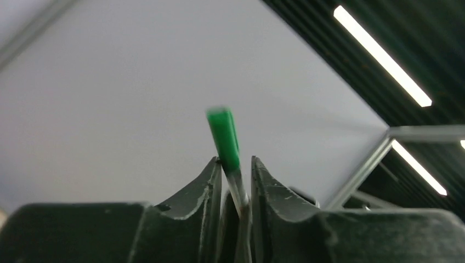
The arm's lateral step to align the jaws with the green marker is 0.3 inches left.
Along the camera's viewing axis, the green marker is 4.4 inches out.
